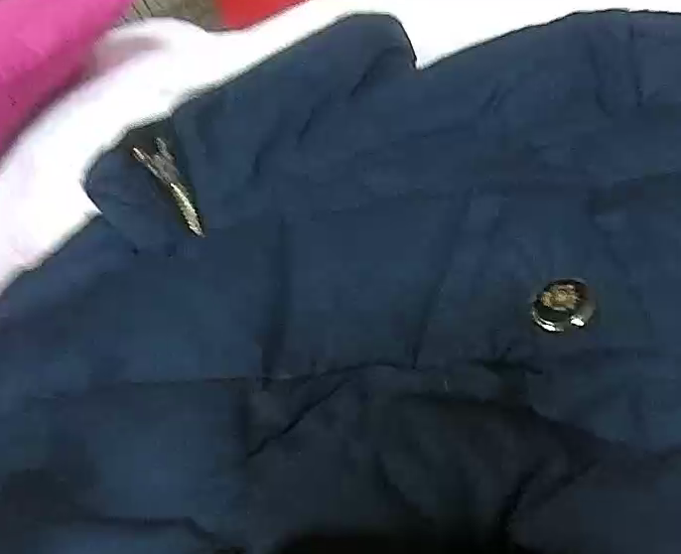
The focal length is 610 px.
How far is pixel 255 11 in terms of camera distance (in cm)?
61.6

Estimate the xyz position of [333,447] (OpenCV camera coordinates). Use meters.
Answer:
(-0.002, 0.040, 0.140)

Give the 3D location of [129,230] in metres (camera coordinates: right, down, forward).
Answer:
(-0.101, -0.025, 0.284)

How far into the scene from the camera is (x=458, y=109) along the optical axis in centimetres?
22.2

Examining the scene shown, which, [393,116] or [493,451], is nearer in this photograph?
[493,451]

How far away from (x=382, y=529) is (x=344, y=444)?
0.02 meters

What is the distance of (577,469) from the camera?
0.12m

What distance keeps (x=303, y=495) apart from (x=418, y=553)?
1.21 inches

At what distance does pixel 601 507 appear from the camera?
0.358 ft

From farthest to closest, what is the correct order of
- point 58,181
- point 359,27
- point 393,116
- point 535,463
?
point 58,181
point 359,27
point 393,116
point 535,463

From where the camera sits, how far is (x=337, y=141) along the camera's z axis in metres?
0.25

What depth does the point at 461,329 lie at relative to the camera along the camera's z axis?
14.9cm

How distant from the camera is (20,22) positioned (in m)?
0.43

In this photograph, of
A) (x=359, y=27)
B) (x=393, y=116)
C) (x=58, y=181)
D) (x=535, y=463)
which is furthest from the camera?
(x=58, y=181)

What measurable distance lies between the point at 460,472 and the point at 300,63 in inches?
8.72

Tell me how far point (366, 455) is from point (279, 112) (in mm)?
185

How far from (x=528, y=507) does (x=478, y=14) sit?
318 millimetres

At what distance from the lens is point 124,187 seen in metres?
0.28

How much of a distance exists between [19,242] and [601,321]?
437 mm

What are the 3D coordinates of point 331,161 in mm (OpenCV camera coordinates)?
(-4, -46, 240)

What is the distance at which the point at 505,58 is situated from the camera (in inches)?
8.63

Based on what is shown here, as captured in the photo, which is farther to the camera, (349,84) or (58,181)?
(58,181)
